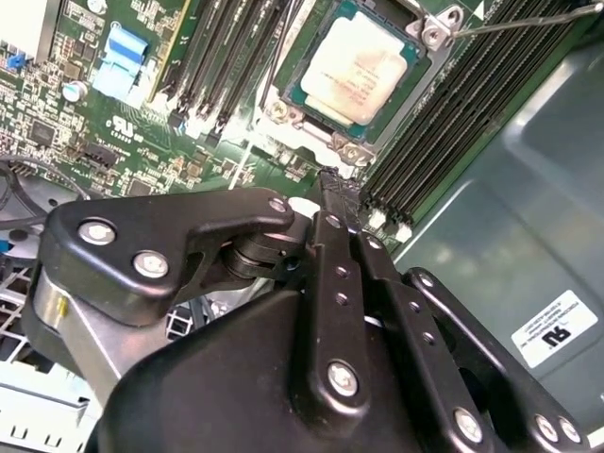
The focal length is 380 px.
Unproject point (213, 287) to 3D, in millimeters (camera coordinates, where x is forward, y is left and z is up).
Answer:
(104, 24, -17)

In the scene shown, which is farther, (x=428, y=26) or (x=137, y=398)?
(x=428, y=26)

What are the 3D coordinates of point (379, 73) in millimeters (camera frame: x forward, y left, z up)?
(186, -40, 76)

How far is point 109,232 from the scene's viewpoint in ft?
0.235

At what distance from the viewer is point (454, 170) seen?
0.729ft

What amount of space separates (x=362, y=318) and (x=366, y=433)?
0.023 metres

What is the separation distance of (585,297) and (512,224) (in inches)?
2.02

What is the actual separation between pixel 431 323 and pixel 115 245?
7.3cm

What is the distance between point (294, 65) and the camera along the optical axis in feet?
0.616

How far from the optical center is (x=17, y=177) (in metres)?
0.224

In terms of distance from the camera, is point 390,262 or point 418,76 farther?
point 418,76

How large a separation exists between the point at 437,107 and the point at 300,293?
0.507ft

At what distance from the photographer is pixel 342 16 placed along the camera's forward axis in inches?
6.82

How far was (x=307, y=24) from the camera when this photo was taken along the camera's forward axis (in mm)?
179

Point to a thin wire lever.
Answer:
(528, 23)

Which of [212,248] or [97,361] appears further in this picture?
[212,248]

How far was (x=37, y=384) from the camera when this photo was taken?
0.201m

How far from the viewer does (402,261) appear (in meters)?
0.246
